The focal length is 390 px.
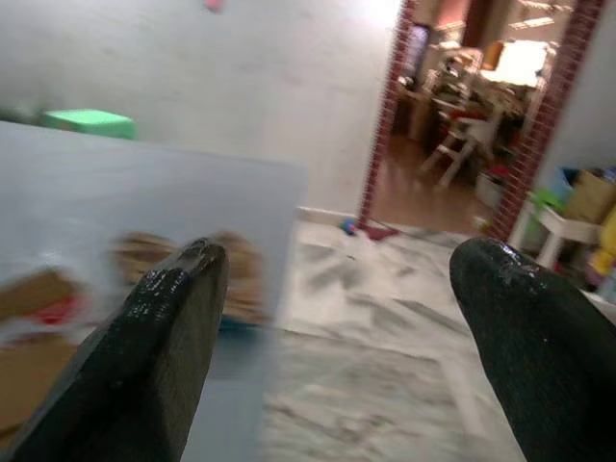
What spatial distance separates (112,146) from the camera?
823 mm

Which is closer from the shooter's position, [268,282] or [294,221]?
[268,282]

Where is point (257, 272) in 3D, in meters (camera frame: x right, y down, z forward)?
(-0.042, 0.039, 0.331)

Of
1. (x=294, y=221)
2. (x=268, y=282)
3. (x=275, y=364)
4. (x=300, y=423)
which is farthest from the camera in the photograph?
(x=300, y=423)

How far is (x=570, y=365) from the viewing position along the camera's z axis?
6.2 cm

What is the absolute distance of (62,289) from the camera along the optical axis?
0.918 feet

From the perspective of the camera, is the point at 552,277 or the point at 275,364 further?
the point at 275,364

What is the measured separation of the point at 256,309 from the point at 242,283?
2.9cm

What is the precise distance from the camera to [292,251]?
17.36 inches

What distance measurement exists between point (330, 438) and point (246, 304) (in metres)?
0.85

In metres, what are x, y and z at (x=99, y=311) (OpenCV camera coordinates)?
(-0.164, 0.067, 0.307)

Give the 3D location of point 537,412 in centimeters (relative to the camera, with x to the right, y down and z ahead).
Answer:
(4.1, 3.3, 6.9)

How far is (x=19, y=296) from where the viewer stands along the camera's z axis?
0.27 metres

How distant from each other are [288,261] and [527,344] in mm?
352

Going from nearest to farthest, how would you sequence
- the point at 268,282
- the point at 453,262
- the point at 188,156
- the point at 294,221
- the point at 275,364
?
the point at 453,262, the point at 275,364, the point at 268,282, the point at 294,221, the point at 188,156

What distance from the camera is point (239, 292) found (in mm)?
309

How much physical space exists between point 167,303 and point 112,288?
0.31 meters

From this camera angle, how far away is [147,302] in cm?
6.6

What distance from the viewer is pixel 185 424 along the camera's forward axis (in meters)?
0.07

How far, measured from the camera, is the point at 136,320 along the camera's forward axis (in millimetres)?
63

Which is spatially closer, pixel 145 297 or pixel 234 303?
pixel 145 297

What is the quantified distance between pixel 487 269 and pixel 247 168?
0.72m

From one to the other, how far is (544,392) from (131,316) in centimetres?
7.1
